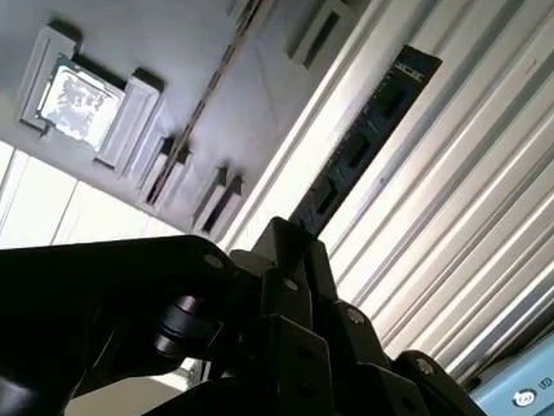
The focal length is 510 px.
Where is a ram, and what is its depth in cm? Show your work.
Location: (366, 127)
Edges: (301, 225), (423, 53)
Span in the image = √((423 − 301)² + (225 − 53)²) = 211 px
True span ≈ 5.8 cm
Distance = focal length × true span / span in the image = 510 × 5.8 / 211 = 14.0 cm
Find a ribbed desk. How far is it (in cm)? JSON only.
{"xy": [527, 156], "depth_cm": 31.1}
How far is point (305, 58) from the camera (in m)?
0.270
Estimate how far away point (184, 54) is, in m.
0.270
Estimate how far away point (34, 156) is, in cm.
29.6
